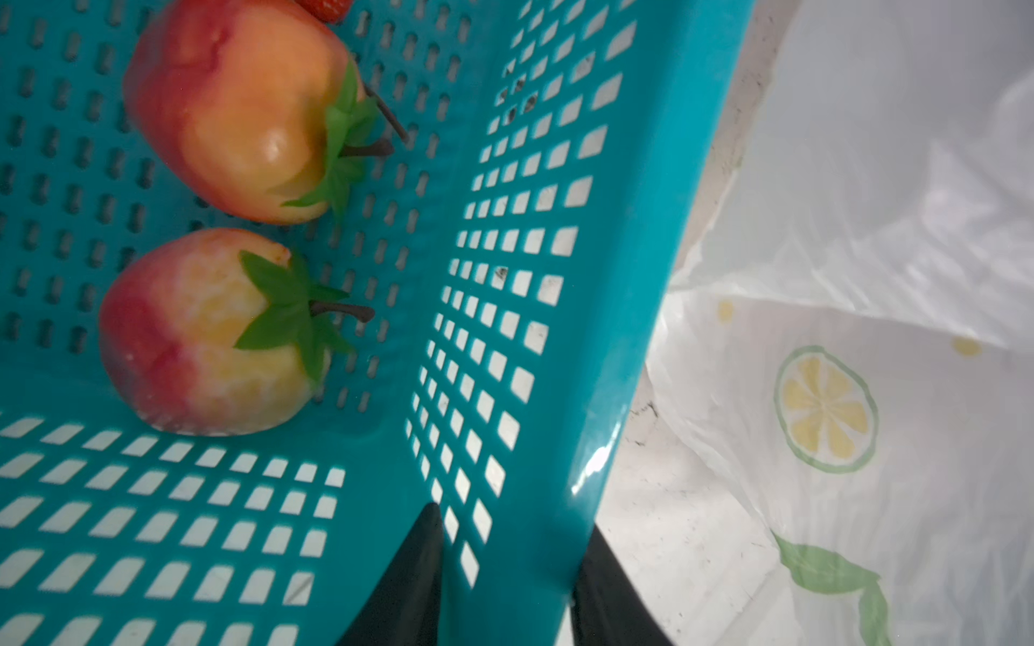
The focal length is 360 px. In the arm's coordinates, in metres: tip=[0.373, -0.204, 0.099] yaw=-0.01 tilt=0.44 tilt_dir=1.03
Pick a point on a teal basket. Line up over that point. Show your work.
Teal basket: at (504, 245)
Where the gripper would land: (504, 528)
Offset right in the image ≈ 0.004 m
Offset up in the image ≈ 0.070 m
Image right, in the arm's axes = (cos(yaw), sin(yaw)) = (cos(-0.01), sin(-0.01)) = (1.000, -0.010)
Image up, in the arm's axes = (-sin(yaw), cos(yaw)) = (0.010, 1.000)
Move = offset right * image right + offset up * image up = 0.004 * (1.000, -0.010) + 0.070 * (0.010, 1.000) = (0.005, 0.070) m
Target = tip + move = (0.373, -0.204) + (0.005, 0.070) = (0.378, -0.134) m
Length of the move = sqrt(0.005^2 + 0.070^2) = 0.070 m
Lined up already (within 0.02 m)? 0.070 >= 0.02, so no
